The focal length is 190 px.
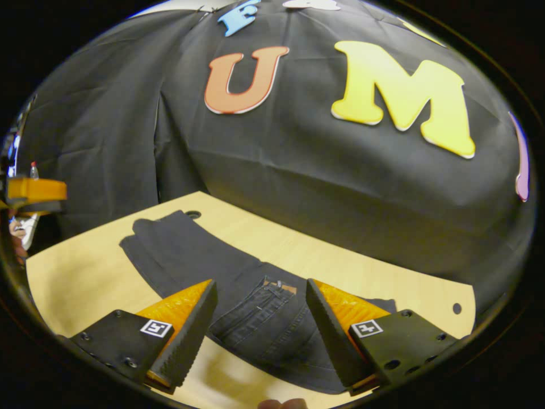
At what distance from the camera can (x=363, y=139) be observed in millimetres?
347

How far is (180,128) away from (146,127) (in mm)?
339

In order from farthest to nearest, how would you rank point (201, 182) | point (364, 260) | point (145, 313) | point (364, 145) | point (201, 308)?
point (201, 182) → point (364, 260) → point (364, 145) → point (201, 308) → point (145, 313)

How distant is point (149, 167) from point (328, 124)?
1.002 m

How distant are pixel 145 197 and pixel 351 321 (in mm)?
1207

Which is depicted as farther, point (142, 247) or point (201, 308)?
point (142, 247)

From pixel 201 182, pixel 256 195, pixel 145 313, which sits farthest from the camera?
pixel 201 182

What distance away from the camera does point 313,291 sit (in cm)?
12.2

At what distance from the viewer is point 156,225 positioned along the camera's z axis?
1.439 ft

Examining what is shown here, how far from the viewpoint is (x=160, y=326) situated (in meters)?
0.057

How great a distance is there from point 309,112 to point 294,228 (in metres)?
0.375

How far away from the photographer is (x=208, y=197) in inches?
27.92

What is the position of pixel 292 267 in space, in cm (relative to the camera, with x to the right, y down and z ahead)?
(4.9, 16.6, 40.1)

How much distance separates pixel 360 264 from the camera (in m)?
0.423

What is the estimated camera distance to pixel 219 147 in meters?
0.583

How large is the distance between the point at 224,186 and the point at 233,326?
52.4 cm

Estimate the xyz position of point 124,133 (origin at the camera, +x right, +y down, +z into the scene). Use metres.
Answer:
(-0.849, -0.479, 0.717)

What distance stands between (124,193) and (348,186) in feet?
3.764

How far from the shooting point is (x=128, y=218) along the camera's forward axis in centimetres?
47.3

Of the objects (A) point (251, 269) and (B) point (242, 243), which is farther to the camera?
(B) point (242, 243)

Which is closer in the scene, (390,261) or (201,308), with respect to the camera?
(201,308)

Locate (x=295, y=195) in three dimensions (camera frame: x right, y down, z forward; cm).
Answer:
(6.3, -2.7, 49.2)

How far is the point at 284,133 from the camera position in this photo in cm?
44.6
